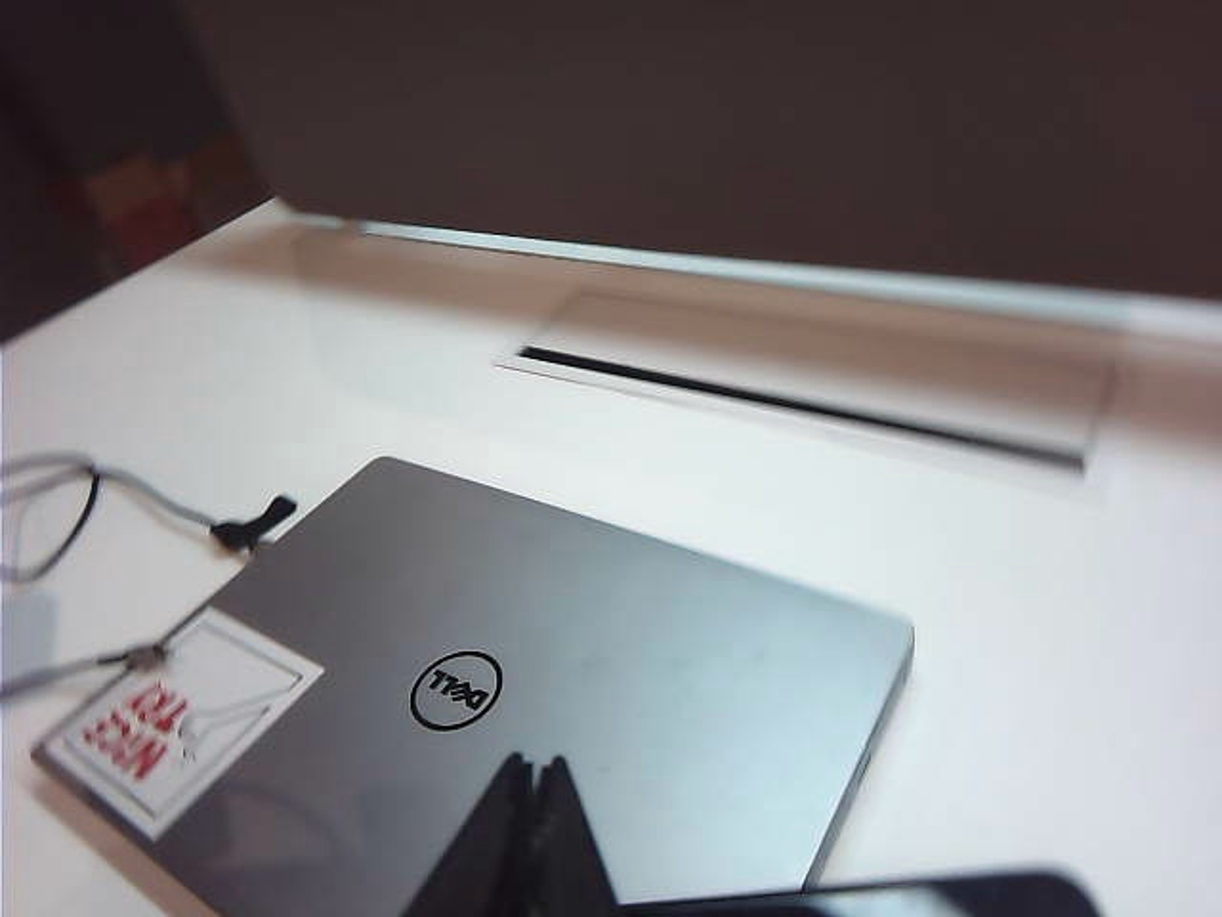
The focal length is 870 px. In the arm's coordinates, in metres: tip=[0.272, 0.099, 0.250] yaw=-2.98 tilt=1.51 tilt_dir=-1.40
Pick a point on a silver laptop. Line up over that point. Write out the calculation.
Silver laptop: pixel (443, 625)
Spot straight below the gripper: below the image
Error right in the image ≈ -0.103 m
Error up in the image ≈ 0.227 m
Image right, in the arm's axes = (cos(yaw), sin(yaw)) = (cos(-2.98), sin(-2.98)) = (-0.987, -0.161)
Image up, in the arm's axes = (-sin(yaw), cos(yaw)) = (0.161, -0.987)
Move = error right × image right + error up × image up = -0.103 × (-0.987, -0.161) + 0.227 × (0.161, -0.987) = (0.138, -0.207) m
Target = tip + move = (0.272, 0.099) + (0.138, -0.207) = (0.410, -0.108) m
Length of the move = √(0.138² + (-0.207)²) = 0.249 m
Lined up before moving (within 0.02 m)? 0.249 ≥ 0.02, so no
